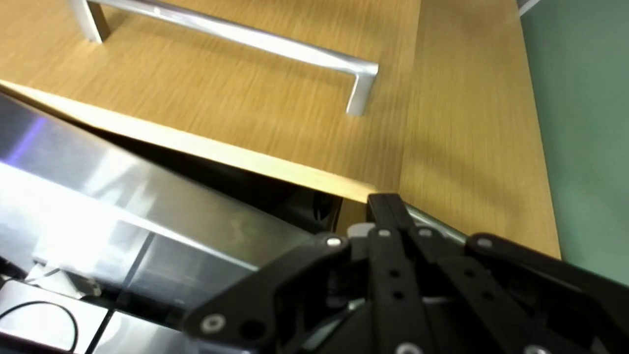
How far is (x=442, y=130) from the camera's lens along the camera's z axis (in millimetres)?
433

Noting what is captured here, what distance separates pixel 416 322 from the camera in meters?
0.08

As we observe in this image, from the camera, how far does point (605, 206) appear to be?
16.88 inches

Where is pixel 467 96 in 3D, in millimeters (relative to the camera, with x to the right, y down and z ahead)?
(203, -111, 487)

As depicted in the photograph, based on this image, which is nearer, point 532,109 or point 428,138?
point 428,138

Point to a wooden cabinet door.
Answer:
[295, 132]

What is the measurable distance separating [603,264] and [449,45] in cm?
34.0

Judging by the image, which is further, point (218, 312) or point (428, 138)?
point (428, 138)

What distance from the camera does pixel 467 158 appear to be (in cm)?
42.8

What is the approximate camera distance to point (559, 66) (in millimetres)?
576

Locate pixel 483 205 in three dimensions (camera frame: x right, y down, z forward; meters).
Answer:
(0.186, 0.030, 0.404)

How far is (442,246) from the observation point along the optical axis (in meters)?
0.12

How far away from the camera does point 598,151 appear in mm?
461

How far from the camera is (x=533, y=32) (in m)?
0.67

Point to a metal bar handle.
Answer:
(256, 40)

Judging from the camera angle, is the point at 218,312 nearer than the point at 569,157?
Yes

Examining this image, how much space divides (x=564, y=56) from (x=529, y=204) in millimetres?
294

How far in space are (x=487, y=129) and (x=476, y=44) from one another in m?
0.17
